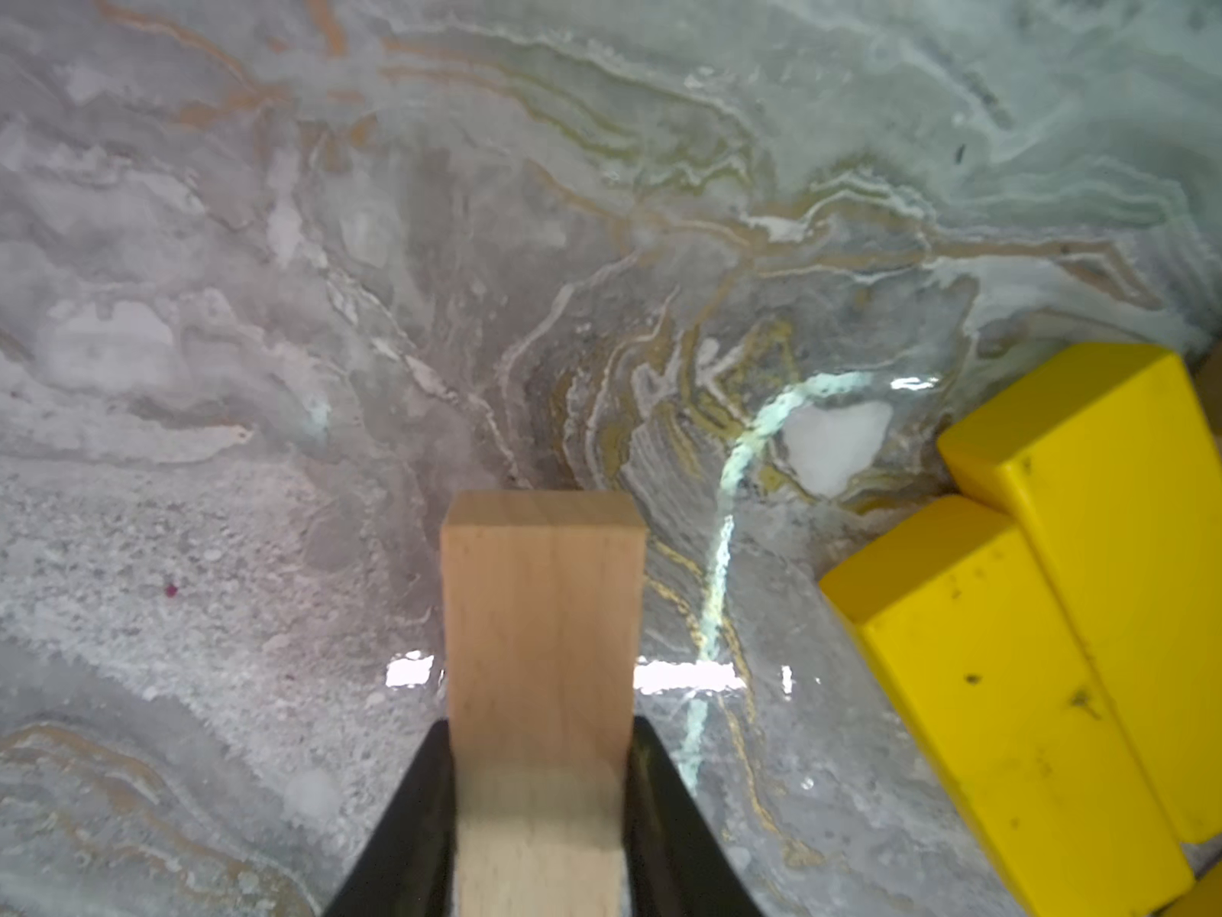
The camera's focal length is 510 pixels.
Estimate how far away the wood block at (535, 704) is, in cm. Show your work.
True size ≈ 2.8 cm
Opposite edges: (447, 704), (632, 704)
Apparent size = 632 - 447 = 185 px
Depth = focal length · true size / apparent size = 510 · 2.8 / 185 = 7.7 cm
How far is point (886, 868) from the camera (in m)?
0.119
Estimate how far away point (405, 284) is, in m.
0.087
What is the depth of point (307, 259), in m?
0.086
